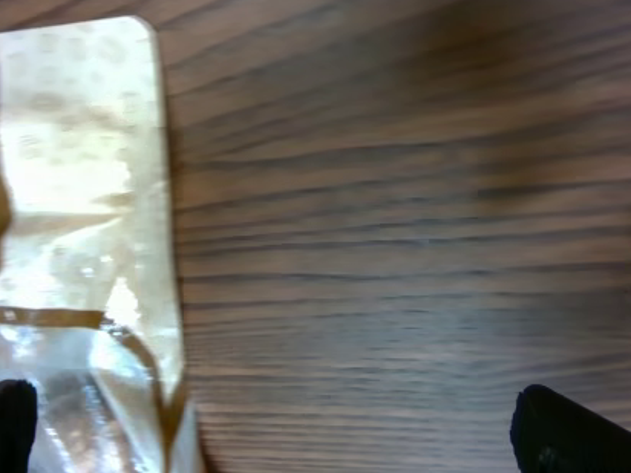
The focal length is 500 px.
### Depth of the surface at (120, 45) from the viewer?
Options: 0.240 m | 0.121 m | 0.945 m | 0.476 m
0.121 m

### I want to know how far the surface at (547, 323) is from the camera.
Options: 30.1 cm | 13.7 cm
13.7 cm

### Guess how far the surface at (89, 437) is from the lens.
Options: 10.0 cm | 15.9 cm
15.9 cm

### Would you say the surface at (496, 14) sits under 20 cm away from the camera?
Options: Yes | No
Yes

